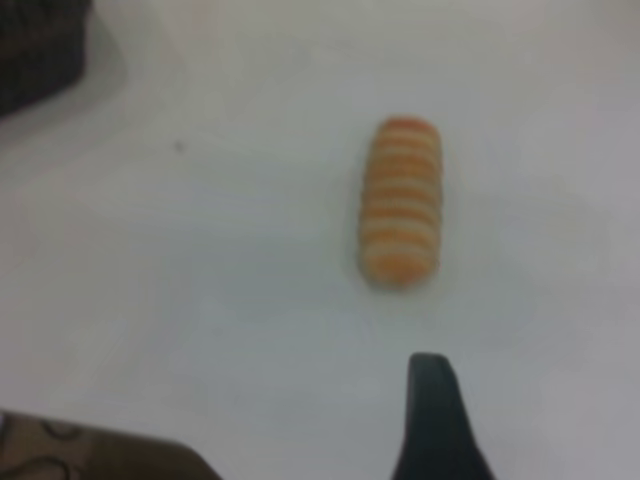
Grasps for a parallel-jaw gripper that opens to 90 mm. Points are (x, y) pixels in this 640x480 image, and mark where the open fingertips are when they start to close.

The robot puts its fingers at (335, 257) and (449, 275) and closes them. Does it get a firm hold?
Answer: No

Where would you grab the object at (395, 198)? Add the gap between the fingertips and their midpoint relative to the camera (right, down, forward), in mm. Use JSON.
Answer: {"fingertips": [[347, 199], [452, 207]], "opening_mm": 85, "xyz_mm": [69, -34, 497]}

